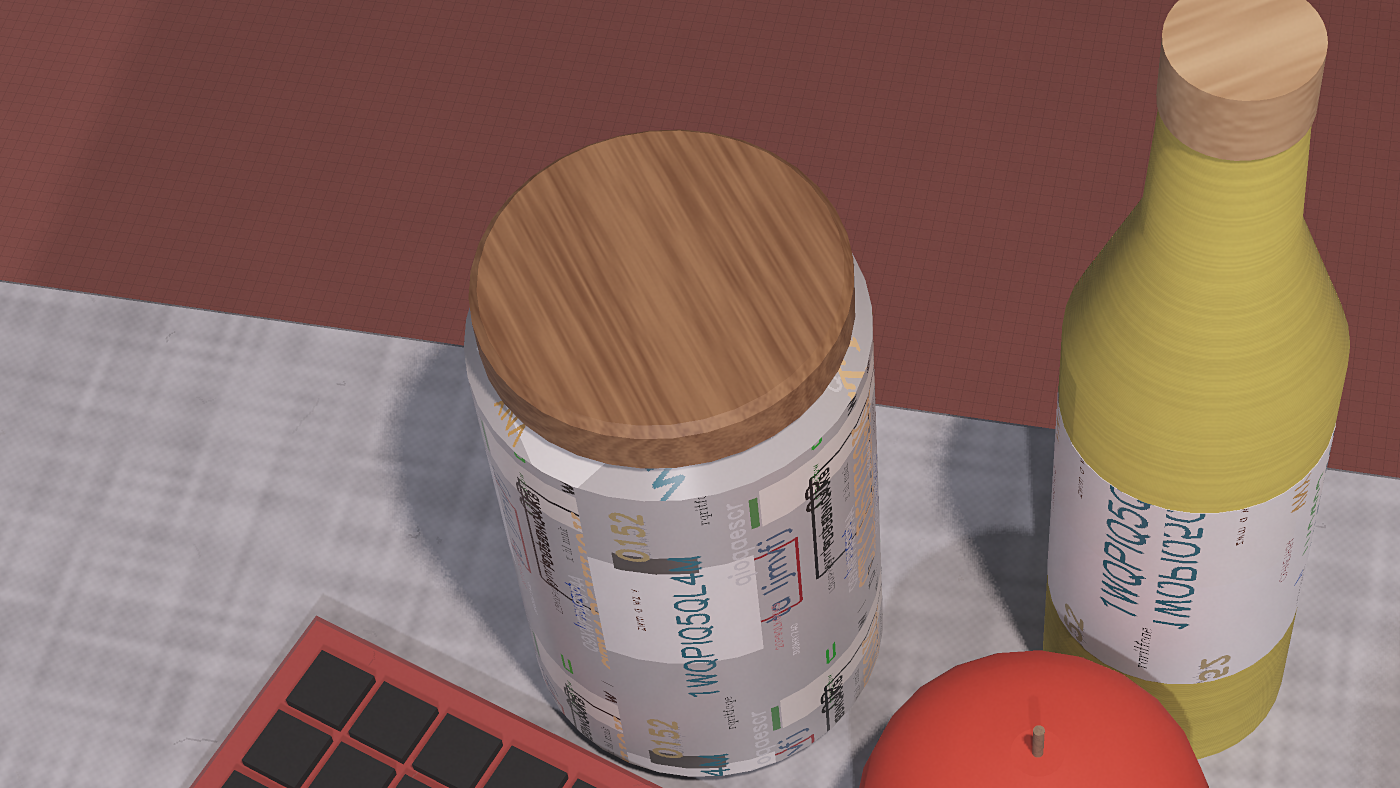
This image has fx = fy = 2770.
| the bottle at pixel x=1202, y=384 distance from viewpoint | 0.56 meters |
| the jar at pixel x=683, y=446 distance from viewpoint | 0.57 meters |
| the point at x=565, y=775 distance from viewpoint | 0.67 meters |
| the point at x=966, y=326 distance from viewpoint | 1.79 meters |
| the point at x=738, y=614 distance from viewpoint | 0.62 meters |
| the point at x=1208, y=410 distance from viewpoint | 0.56 meters |
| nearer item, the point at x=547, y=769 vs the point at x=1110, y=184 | the point at x=547, y=769 |
